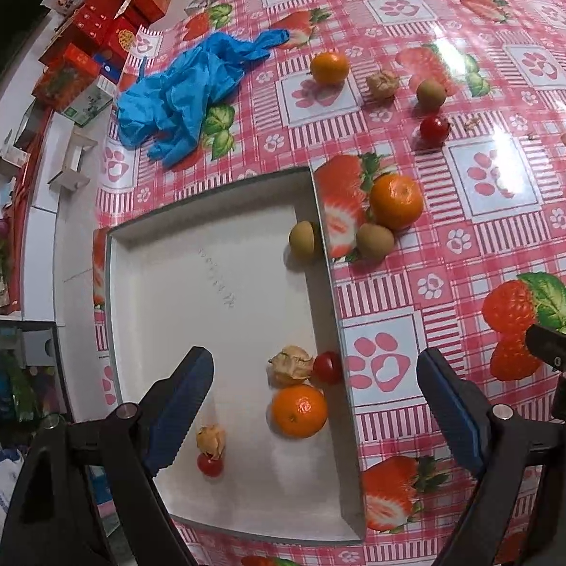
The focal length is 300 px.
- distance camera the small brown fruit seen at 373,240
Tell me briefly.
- Roughly 0.193 m.
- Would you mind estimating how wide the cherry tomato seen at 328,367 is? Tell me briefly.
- roughly 0.020 m
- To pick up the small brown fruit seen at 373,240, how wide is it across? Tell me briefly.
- 0.026 m wide.
